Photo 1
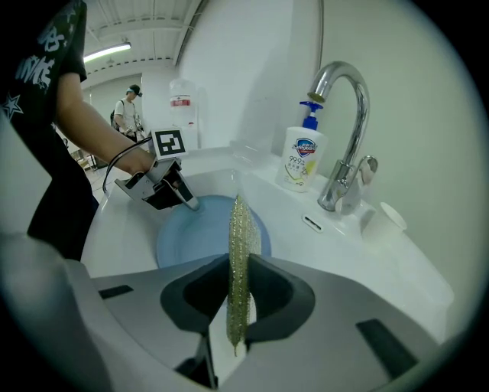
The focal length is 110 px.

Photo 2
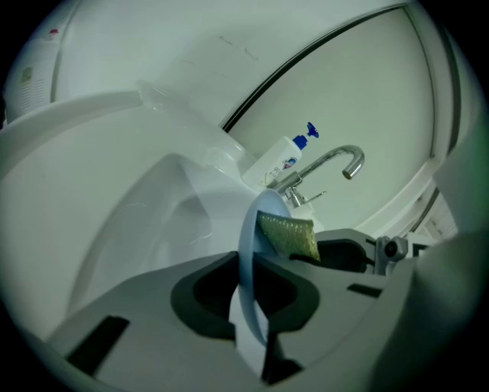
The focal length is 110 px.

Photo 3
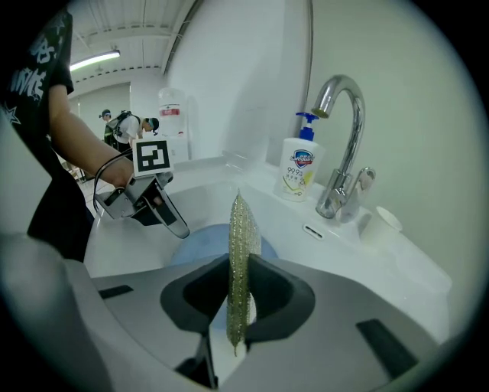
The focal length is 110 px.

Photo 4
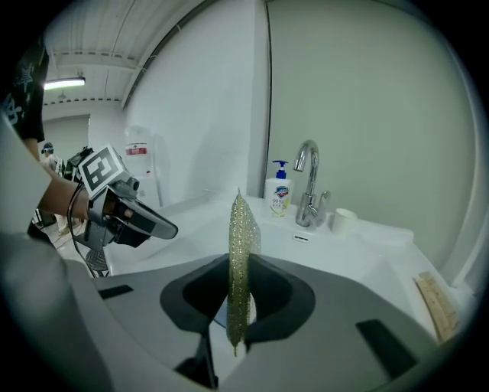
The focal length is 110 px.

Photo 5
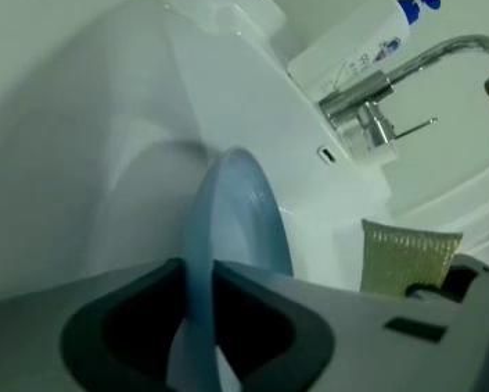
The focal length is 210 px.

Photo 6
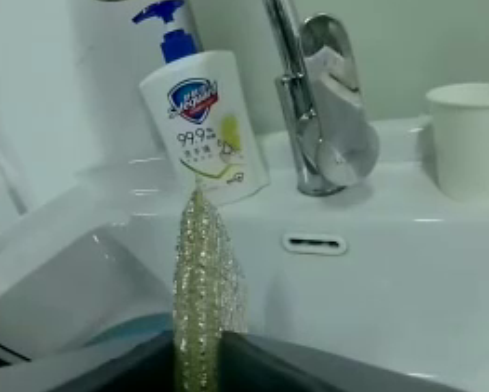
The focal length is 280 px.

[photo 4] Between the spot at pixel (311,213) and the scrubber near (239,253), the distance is 293 millimeters.
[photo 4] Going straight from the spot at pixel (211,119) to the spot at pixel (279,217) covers 574 millimeters.
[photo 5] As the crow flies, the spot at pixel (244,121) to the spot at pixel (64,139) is 180 millimeters.
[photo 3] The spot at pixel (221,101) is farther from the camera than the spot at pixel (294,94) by 187 millimeters.
